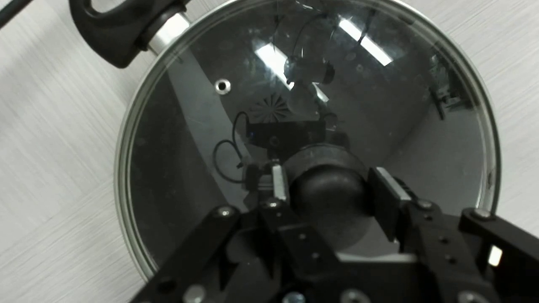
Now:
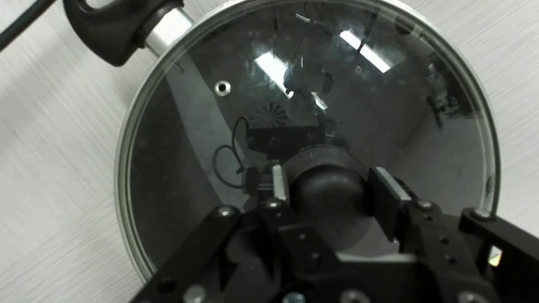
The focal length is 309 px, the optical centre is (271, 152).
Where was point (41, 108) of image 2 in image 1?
[41, 88]
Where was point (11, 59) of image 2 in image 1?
[11, 39]
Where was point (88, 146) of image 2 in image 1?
[88, 126]
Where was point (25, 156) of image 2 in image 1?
[26, 136]
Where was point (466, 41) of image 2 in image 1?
[461, 23]
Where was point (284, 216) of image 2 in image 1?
on the gripper
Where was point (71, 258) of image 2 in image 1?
[71, 238]
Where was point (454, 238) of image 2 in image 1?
on the gripper
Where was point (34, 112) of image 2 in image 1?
[34, 91]
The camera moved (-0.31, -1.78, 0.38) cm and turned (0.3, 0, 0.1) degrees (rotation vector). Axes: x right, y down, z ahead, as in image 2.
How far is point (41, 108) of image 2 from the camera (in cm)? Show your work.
Same point in image 1: (41, 88)
Lens distortion: small
Corrected for the turn = (41, 88) rotated by (-0.3, 0, -0.1) degrees = (41, 90)
Disparity in y = 90 - 108 = -18 px
Pixels from centre = 90 - 152 = -62 px
Depth = (focal length * move down - pixels from centre * move ahead) / disparity = (309 * (-1.78) - (-62) * 0.38) / (-18) = (-550.02 - (-23.56)) / (-18) = -526.46 / (-18) = 29.2 cm
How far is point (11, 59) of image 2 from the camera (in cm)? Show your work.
Same point in image 1: (11, 39)
Lens distortion: small
Corrected for the turn = (11, 39) rotated by (-0.3, 0, -0.1) degrees = (11, 41)
Disparity in y = 41 - 59 = -18 px
Pixels from centre = 41 - 152 = -111 px
Depth = (focal length * move down - pixels from centre * move ahead) / disparity = (309 * (-1.78) - (-111) * 0.38) / (-18) = (-550.02 - (-42.18)) / (-18) = -507.84 / (-18) = 28.2 cm
